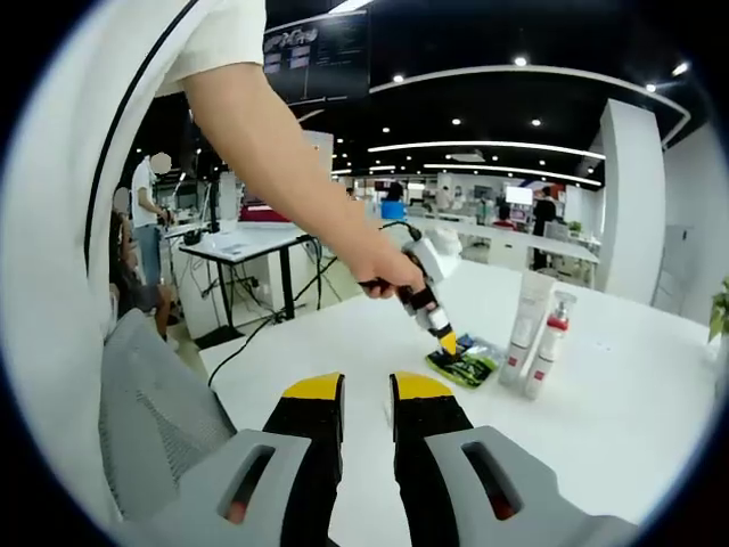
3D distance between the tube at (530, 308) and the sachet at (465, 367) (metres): 0.16
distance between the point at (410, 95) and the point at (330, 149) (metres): 2.20
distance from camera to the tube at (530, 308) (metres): 0.30
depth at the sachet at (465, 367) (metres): 0.38
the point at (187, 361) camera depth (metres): 1.33
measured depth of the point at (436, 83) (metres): 2.51
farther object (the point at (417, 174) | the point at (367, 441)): point at (417, 174)
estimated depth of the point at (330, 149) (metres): 4.62
